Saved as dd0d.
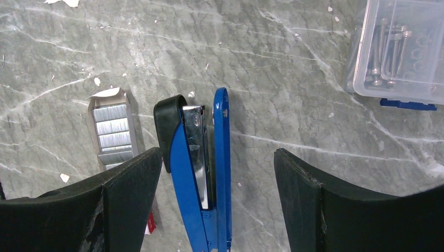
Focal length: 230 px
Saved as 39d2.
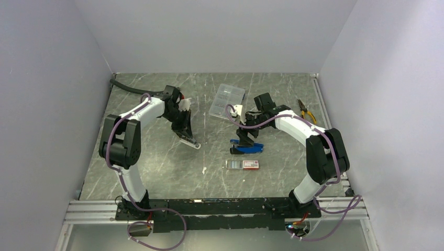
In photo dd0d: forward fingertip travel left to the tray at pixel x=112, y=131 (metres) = 0.052
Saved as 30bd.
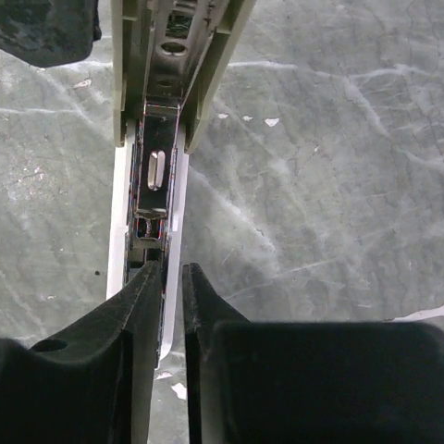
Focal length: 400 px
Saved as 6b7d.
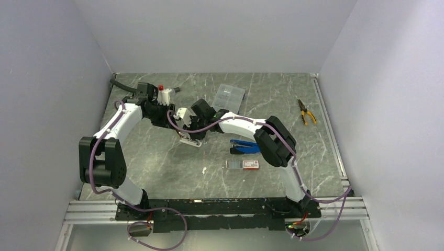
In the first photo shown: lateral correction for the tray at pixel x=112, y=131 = left
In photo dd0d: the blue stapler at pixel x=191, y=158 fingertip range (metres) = 0.055
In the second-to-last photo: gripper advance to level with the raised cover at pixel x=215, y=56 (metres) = 0.013
